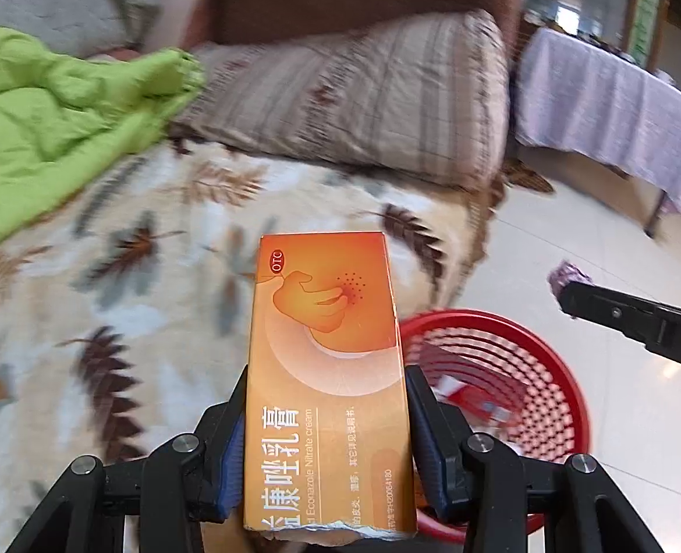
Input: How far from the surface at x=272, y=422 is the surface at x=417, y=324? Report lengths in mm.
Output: 235 mm
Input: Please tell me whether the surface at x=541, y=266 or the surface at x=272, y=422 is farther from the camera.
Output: the surface at x=541, y=266
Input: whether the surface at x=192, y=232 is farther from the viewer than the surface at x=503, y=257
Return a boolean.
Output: false
